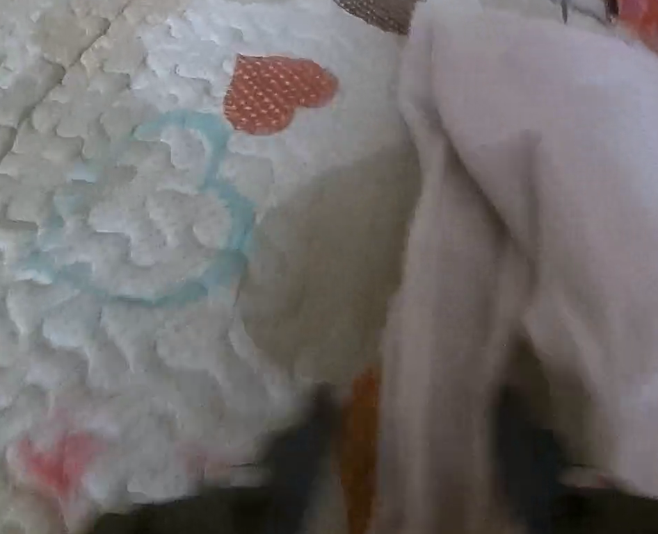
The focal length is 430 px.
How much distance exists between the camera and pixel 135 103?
0.581 feet

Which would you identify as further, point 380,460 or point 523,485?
point 380,460

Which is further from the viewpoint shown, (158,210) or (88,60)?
(88,60)

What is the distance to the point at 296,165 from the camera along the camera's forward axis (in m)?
0.17

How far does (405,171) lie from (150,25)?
6.90 inches

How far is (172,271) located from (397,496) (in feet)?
0.33

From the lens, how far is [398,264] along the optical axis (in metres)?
0.15

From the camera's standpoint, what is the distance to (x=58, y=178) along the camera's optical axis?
0.15m

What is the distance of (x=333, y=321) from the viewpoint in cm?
13.8

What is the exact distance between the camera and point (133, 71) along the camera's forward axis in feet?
0.61

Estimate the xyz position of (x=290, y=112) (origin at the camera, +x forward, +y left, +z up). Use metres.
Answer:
(0.185, 0.019, 0.069)

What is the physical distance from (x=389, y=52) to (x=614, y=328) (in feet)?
0.63

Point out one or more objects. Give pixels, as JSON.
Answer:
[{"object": "small pale pink-white garment", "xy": [615, 207]}]

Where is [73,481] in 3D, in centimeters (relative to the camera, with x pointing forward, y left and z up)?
(9.8, 7.9, -6.0)

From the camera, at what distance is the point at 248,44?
0.679 ft

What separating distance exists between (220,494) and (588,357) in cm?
9.2

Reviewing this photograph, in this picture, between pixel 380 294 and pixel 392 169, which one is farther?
pixel 392 169

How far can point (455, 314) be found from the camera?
11.0 cm
